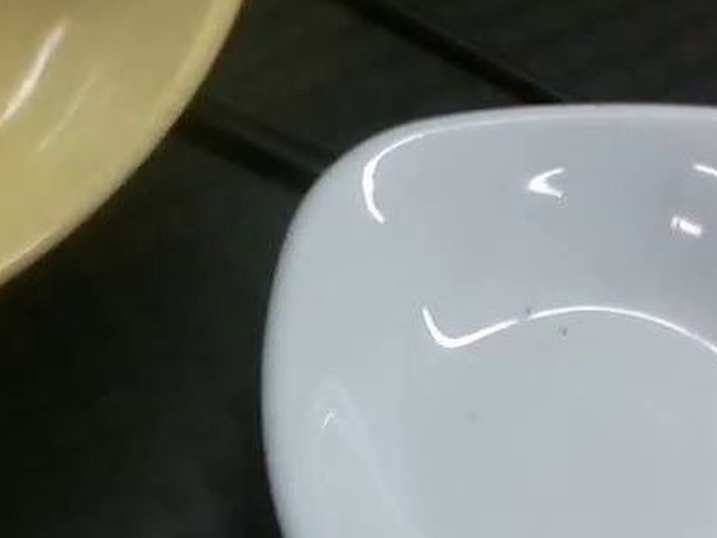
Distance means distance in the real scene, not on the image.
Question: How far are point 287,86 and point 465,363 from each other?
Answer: 8cm.

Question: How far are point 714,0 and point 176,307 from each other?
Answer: 15cm.

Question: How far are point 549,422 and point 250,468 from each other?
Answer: 6cm.

